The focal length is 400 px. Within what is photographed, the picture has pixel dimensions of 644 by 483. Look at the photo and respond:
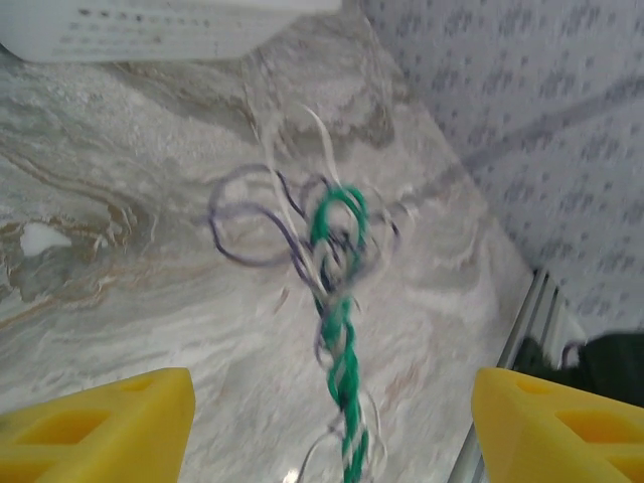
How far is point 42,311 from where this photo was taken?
18.9 centimetres

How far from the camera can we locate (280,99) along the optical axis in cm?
39.2

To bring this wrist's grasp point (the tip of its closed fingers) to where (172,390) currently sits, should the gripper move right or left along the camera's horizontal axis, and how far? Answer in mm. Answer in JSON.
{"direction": "left", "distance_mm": 34}

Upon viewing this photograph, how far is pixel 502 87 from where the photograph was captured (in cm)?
63.3

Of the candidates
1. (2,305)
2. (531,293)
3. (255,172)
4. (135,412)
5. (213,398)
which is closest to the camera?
(135,412)

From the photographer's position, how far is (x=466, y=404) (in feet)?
1.223

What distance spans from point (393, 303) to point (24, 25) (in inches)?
12.70

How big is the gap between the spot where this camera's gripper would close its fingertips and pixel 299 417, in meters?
0.180

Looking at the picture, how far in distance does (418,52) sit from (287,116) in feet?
1.370

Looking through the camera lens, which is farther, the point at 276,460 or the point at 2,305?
the point at 276,460

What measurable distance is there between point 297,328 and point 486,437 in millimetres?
205

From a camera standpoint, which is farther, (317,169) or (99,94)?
(317,169)

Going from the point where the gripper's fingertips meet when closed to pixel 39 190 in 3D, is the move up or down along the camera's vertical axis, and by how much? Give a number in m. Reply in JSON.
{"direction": "up", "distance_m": 0.063}

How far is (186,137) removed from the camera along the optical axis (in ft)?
0.962

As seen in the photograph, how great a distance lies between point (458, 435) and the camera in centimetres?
34.7

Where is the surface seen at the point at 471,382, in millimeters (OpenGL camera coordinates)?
(145, -142, -395)

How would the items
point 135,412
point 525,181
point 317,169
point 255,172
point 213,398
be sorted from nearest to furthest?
point 135,412 < point 213,398 < point 255,172 < point 317,169 < point 525,181

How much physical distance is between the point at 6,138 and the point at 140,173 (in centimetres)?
6.9

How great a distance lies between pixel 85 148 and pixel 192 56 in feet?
0.411

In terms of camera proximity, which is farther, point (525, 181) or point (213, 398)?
point (525, 181)

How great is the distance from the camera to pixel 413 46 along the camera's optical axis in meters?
0.690

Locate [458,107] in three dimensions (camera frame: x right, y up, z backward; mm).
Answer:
(228, 234, -681)

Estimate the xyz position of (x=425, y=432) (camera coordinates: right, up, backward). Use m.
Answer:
(0.080, -0.156, -0.321)

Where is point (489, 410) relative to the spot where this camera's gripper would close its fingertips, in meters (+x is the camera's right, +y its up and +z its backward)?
(0.034, -0.002, 0.007)

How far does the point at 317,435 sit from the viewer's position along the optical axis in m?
0.256

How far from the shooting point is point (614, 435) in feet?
0.223

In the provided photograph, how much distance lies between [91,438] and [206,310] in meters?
0.187
